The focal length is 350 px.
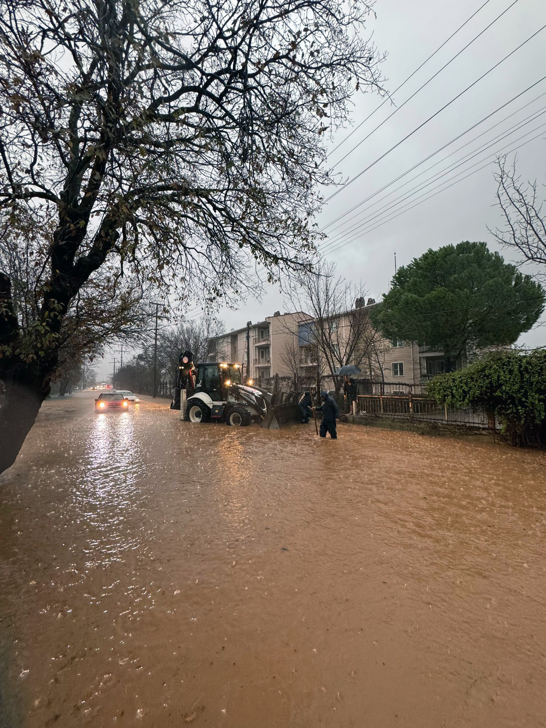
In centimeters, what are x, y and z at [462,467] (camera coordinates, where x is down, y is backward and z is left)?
(228, -769, -417)

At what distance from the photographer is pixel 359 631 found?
2.60 metres

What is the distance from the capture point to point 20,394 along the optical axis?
5.64 m

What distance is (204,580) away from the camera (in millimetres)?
3311

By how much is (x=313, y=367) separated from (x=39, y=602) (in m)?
26.4

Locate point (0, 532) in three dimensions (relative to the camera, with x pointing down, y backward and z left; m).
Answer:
(2.19, -4.54, 3.55)

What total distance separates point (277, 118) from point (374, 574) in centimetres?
572

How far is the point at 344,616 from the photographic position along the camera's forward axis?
9.06 ft

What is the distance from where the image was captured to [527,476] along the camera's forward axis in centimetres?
698

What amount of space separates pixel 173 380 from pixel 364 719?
4440cm

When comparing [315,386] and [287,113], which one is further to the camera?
[315,386]

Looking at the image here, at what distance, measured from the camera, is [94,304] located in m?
8.00

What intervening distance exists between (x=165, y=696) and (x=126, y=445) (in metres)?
10.1

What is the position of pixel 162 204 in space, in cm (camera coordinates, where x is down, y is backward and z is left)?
(-218, -478, 151)

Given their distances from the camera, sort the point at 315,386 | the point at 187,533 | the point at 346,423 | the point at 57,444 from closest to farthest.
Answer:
the point at 187,533
the point at 57,444
the point at 346,423
the point at 315,386

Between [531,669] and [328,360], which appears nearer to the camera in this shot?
[531,669]

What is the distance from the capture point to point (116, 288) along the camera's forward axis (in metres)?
6.20

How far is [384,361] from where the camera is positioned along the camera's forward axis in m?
29.7

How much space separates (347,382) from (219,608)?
14553 millimetres

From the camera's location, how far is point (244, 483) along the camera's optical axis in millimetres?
6617

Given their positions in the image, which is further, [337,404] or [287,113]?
[337,404]

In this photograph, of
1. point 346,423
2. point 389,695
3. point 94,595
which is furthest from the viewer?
point 346,423

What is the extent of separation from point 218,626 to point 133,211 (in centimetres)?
437
